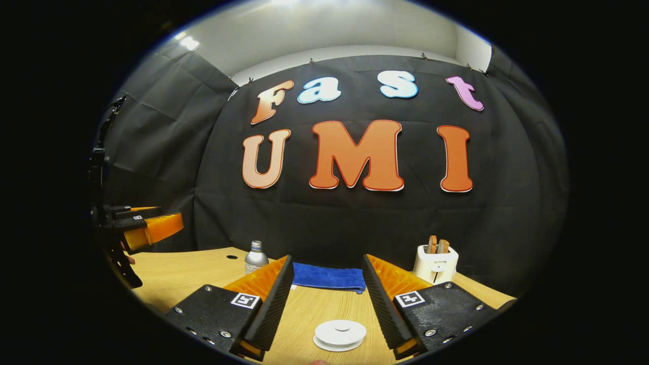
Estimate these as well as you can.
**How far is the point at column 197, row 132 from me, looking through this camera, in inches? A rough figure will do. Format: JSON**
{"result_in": 28}

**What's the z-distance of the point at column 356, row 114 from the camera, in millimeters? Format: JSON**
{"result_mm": 565}

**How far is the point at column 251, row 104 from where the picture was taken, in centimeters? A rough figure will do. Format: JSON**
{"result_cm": 75}

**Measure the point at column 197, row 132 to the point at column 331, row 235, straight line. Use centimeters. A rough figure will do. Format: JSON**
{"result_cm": 103}

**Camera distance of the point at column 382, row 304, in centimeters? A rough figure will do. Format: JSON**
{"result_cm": 7}

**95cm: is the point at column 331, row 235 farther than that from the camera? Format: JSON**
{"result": false}

